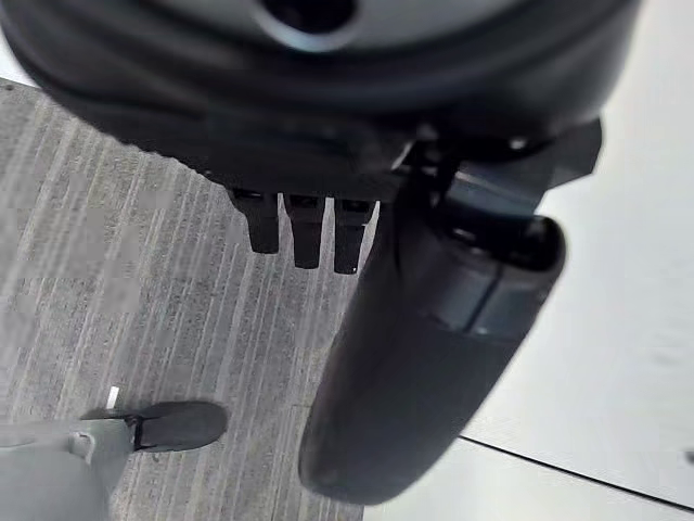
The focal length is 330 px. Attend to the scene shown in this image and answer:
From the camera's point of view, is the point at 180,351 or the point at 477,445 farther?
the point at 180,351

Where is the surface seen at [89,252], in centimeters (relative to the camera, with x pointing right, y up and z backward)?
(-43.8, 3.1, -53.1)

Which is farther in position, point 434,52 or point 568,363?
point 568,363

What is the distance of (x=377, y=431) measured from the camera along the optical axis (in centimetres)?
6.9

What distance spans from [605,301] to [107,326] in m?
0.647

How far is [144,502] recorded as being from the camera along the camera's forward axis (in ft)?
1.609

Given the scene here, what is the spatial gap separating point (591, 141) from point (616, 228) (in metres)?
0.249

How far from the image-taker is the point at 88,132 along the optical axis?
1.848ft

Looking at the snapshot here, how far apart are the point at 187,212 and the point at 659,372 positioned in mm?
655

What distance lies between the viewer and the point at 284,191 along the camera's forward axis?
0.080 meters

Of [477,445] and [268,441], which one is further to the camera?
[268,441]

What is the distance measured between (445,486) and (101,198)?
67.3 cm

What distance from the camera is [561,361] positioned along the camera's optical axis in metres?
0.267

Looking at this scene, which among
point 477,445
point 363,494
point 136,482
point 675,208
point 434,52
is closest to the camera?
point 434,52

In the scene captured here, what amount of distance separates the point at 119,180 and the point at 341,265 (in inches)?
23.23

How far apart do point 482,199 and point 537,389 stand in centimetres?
29.2

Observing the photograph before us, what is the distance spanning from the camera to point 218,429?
542mm

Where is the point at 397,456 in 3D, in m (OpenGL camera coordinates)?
(0.008, -0.040, -0.071)

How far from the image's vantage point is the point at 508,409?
31.3cm

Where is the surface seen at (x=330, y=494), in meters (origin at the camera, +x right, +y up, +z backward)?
(-0.008, -0.057, -0.084)

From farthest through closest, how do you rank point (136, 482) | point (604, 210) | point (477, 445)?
point (136, 482), point (477, 445), point (604, 210)

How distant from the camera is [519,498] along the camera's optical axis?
0.281 meters

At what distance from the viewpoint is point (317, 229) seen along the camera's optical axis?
0.462 feet
